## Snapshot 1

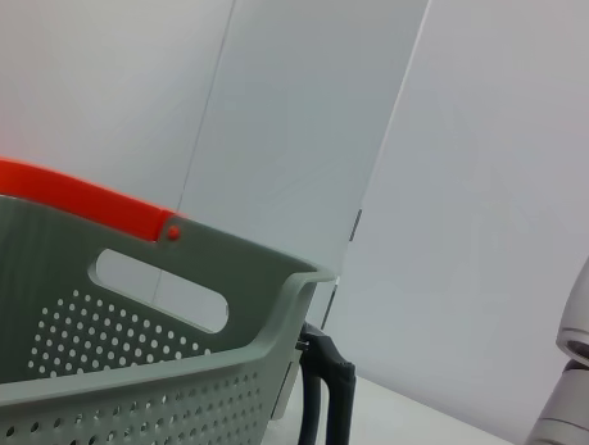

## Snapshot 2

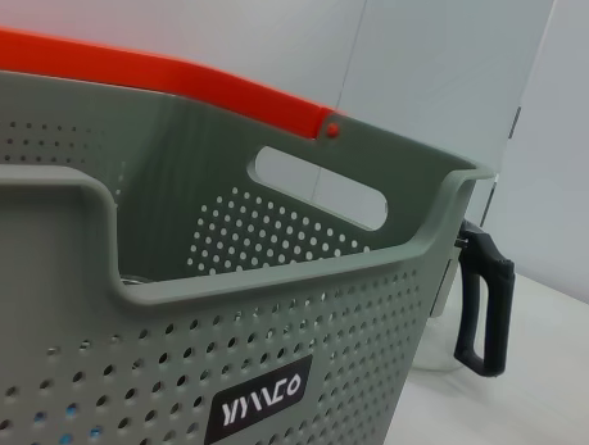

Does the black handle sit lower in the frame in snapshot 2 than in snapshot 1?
no
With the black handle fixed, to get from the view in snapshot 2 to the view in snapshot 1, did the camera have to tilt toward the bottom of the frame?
no
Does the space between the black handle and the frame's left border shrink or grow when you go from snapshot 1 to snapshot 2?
grow
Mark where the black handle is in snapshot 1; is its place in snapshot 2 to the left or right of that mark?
right
